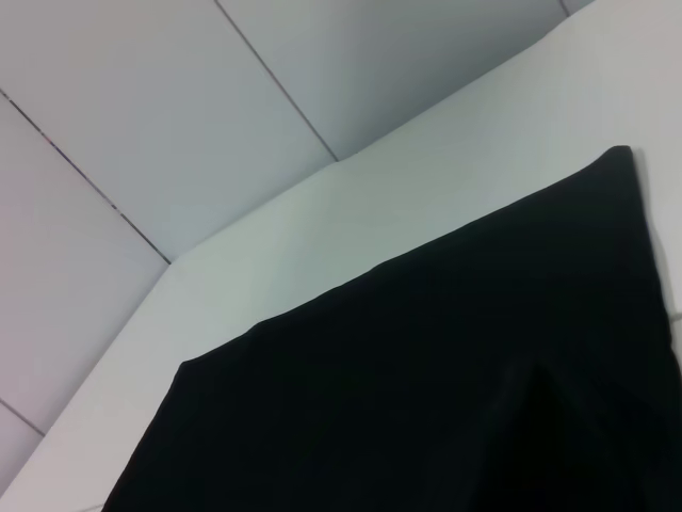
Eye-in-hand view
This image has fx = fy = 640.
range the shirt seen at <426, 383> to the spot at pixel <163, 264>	852 millimeters.
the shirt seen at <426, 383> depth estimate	440 millimeters.
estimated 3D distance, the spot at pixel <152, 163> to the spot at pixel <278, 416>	674 millimeters.
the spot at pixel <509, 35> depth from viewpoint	860 millimeters.
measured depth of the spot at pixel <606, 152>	510 millimeters.
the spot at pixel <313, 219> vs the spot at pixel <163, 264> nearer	The spot at pixel <313, 219>.
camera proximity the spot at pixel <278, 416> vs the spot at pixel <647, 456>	The spot at pixel <647, 456>.
